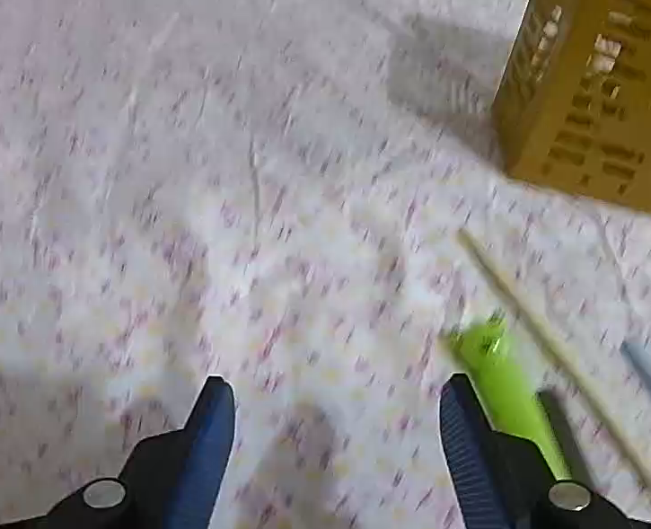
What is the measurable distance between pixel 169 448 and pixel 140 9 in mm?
330

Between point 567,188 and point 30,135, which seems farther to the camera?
point 567,188

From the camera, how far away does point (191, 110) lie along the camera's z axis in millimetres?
262

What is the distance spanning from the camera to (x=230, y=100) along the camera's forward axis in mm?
270

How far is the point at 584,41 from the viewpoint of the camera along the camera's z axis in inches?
7.98

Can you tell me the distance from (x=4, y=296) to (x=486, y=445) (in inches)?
6.90

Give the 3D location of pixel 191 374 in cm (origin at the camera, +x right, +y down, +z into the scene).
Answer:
(-4.4, 3.6, 17.6)

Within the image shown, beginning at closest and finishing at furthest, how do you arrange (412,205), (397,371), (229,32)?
(397,371), (412,205), (229,32)

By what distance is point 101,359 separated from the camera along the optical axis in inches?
6.86

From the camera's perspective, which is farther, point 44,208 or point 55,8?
point 55,8

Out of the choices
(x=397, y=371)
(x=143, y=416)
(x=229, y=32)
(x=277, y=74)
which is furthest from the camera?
(x=229, y=32)

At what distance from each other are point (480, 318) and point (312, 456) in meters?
0.085

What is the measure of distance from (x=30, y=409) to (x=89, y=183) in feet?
0.343

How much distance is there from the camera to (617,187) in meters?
0.254

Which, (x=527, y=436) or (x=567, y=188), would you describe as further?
(x=567, y=188)

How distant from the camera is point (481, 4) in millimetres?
400

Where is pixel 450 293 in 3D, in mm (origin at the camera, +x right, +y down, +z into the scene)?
(48, 11, 211)

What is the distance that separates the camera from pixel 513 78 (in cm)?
27.6

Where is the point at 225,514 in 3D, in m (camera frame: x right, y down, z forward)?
(-0.029, 0.073, 0.149)

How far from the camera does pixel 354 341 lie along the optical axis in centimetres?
19.2

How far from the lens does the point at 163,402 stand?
6.62 inches

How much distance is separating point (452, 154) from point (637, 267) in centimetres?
10.7

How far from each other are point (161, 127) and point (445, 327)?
15.9cm
